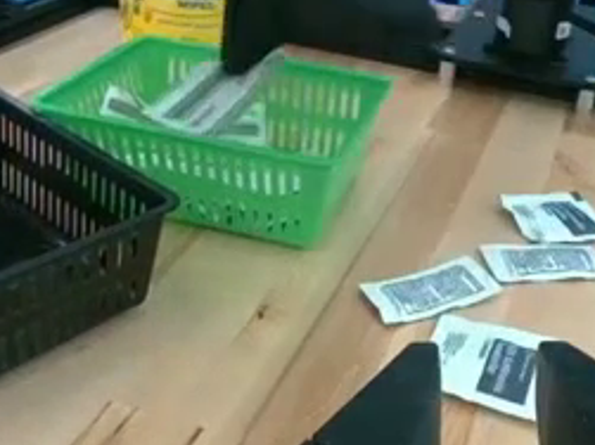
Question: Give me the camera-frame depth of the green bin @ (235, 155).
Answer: The green bin @ (235, 155) sits about 36.4 cm away.

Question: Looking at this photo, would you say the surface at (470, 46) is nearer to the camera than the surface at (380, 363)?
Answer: nope

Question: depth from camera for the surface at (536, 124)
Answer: It's 53.4 cm away.

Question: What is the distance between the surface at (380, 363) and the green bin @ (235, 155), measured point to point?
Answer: 11.8 cm or so.

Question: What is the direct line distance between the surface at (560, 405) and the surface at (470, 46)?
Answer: Roughly 54.5 cm in a straight line.

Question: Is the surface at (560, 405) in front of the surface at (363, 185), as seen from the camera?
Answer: yep

